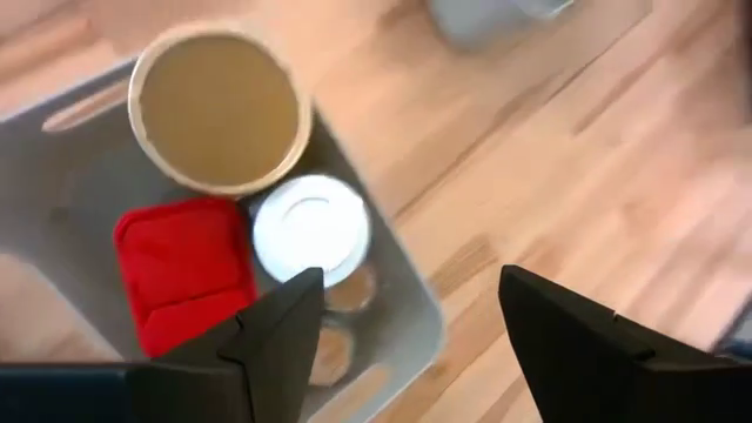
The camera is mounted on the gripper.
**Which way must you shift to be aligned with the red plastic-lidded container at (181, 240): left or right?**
Left

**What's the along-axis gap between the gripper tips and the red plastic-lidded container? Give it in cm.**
4.6 cm

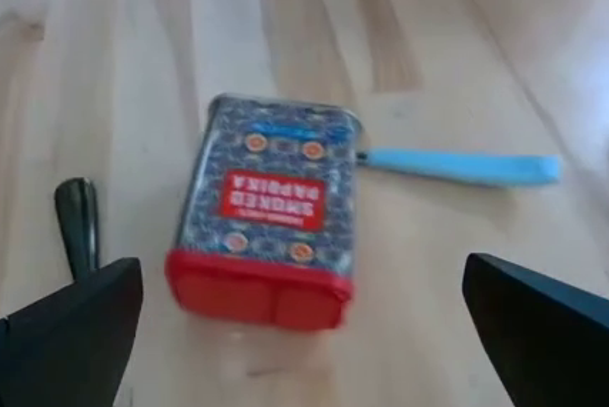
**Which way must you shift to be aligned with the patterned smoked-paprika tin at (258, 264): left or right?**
Left

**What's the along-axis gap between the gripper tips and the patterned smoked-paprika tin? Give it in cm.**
4.1 cm

